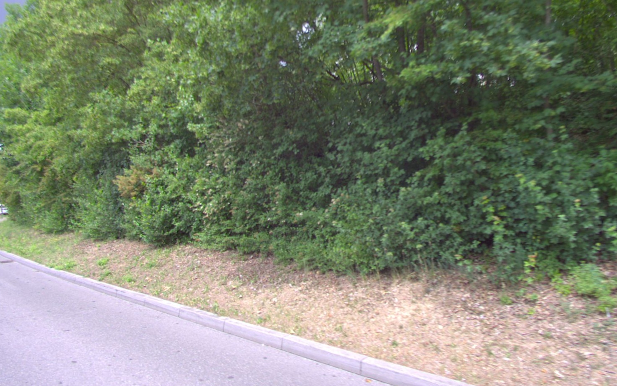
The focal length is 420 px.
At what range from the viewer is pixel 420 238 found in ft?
16.0

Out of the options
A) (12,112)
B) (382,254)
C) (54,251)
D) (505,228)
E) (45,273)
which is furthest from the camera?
(12,112)

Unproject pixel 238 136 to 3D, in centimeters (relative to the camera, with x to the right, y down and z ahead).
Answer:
(-123, -97, 740)

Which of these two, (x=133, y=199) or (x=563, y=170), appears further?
(x=133, y=199)

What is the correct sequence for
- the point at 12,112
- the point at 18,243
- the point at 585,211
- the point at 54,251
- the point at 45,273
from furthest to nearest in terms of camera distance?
1. the point at 12,112
2. the point at 18,243
3. the point at 54,251
4. the point at 45,273
5. the point at 585,211

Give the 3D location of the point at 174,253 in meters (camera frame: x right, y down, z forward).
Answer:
(-2.71, 1.19, 8.43)

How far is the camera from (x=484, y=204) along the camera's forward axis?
4397 mm

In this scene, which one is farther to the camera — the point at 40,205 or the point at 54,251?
the point at 40,205

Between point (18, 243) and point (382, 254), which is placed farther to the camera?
point (18, 243)

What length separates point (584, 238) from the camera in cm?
394

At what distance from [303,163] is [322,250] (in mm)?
1407

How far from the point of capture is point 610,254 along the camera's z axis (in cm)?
402

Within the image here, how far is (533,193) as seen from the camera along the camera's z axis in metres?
4.32

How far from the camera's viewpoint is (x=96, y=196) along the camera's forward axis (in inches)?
471

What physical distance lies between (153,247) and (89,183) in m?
4.58

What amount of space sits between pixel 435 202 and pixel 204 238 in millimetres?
4974

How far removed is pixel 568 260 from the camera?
13.8ft

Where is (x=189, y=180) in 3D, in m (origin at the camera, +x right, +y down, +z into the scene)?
(-2.45, -0.25, 8.66)

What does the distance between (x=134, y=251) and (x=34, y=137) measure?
28.7 ft

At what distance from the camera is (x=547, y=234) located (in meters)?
4.35

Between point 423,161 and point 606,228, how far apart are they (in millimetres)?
2015

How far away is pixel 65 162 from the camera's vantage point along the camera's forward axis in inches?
551

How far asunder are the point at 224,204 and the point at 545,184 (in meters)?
5.44
